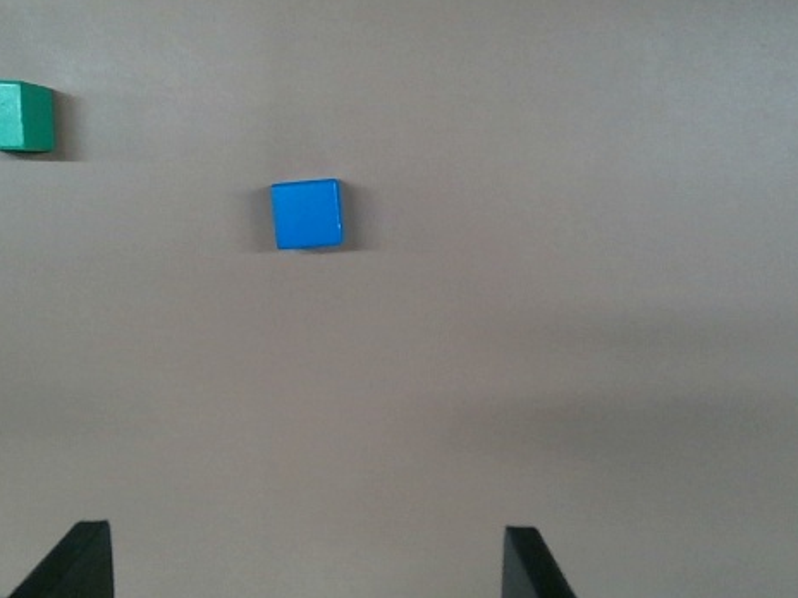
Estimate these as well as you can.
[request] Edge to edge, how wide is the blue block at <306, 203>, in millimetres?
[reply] 51
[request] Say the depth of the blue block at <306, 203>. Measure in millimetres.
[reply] 503
